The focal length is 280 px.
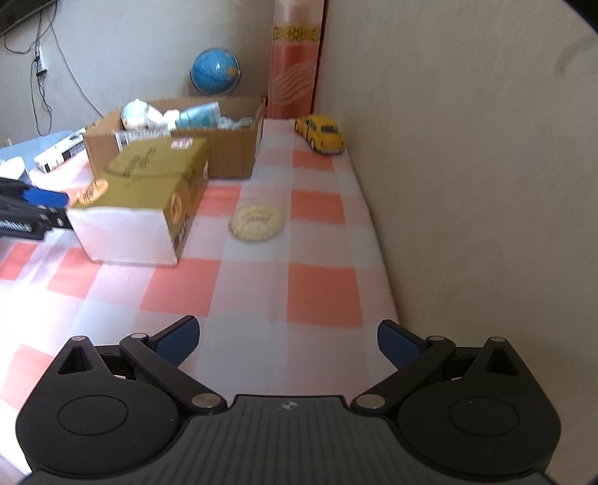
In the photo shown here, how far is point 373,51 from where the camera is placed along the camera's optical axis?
279mm

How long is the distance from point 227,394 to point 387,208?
213mm

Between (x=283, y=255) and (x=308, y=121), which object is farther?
(x=308, y=121)

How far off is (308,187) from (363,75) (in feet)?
0.642

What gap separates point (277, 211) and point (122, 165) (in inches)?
6.14

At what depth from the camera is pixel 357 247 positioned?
25.0 cm

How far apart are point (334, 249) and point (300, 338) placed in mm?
95

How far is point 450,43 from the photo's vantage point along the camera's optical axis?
0.128 metres

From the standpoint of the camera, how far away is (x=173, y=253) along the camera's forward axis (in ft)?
0.668

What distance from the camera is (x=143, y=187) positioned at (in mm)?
190

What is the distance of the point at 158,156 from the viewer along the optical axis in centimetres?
22.5

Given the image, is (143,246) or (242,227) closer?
(143,246)

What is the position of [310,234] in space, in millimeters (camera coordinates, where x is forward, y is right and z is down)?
(256, 18, -20)

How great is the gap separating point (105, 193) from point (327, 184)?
24.1 cm

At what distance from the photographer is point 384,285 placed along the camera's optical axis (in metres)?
0.223

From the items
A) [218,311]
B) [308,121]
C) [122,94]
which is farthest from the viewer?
[122,94]

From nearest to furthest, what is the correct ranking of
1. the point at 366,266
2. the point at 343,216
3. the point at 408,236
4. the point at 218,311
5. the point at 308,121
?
1. the point at 218,311
2. the point at 408,236
3. the point at 366,266
4. the point at 343,216
5. the point at 308,121

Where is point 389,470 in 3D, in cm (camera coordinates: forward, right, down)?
(3.5, 1.7, 3.7)

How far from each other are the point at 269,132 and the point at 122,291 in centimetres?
34.6

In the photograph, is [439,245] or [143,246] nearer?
[439,245]

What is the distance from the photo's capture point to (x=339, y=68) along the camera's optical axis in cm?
46.4

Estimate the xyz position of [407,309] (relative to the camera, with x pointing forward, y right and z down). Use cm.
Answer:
(20.0, 9.0, 4.1)

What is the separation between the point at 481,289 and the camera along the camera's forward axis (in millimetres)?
123
